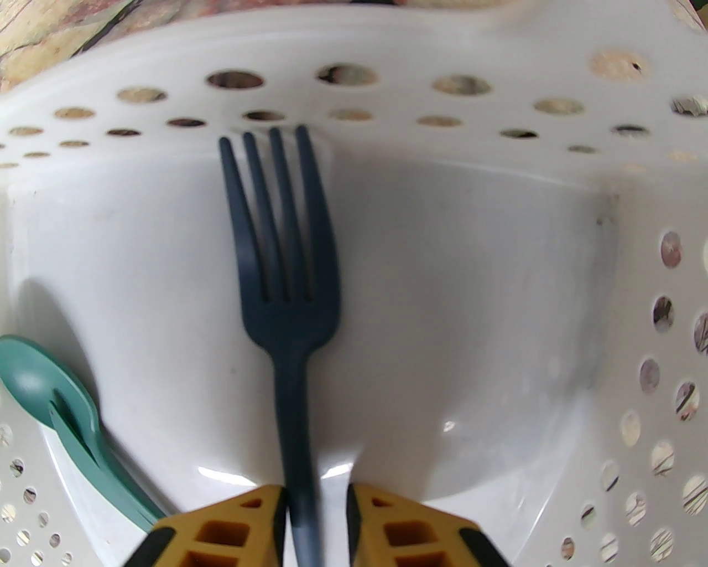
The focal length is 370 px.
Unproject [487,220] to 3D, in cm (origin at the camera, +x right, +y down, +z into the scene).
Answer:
(3.7, -1.5, 7.6)

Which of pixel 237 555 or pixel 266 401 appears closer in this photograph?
pixel 237 555

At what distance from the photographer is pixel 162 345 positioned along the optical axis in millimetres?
90

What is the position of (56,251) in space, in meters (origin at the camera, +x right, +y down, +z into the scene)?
(-0.078, -0.010, 0.089)

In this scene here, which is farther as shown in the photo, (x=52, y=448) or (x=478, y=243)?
(x=52, y=448)

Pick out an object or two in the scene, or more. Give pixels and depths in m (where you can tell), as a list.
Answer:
- perforated basket (387, 72)
- fork (287, 277): 0.081 m

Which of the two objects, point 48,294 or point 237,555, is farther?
point 48,294

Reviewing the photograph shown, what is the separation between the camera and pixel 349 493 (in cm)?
8.4

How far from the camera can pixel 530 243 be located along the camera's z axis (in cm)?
7.6

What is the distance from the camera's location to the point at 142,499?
0.10 metres

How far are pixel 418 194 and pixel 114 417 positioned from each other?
10.7 centimetres

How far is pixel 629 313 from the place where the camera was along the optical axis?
2.79 inches

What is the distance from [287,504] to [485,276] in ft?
0.26

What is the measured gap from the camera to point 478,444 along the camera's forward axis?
0.283 feet

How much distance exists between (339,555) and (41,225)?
14.3 centimetres

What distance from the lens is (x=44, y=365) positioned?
3.35 inches

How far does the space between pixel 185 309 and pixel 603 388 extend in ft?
0.38

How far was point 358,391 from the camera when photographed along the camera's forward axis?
0.09 metres
